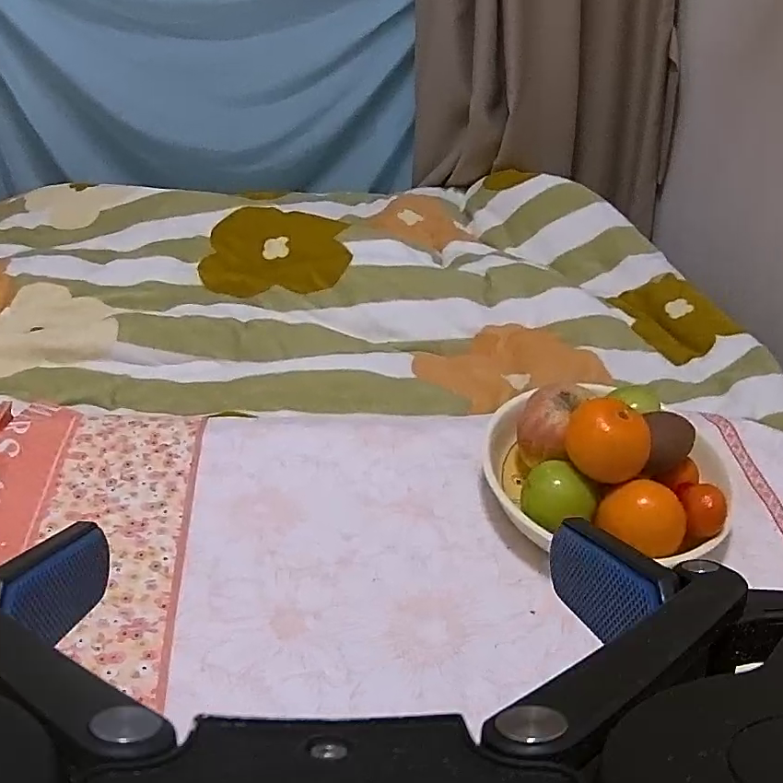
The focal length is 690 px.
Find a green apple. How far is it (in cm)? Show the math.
Pixel: (557, 494)
Opposite edges: (535, 522), (579, 473)
Apparent span = √((579 − 535)² + (522 − 473)²) = 66 px
Physical span ≈ 4.2 cm
Distance = focal length × physical span ÷ apparent span = 690 × 4.2 ÷ 66 = 43.9 cm
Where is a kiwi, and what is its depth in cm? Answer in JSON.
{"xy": [674, 436], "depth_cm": 44.4}
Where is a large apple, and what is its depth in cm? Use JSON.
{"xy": [542, 423], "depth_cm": 46.6}
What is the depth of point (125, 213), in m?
1.281
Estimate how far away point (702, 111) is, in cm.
131.4
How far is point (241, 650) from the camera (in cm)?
37.7
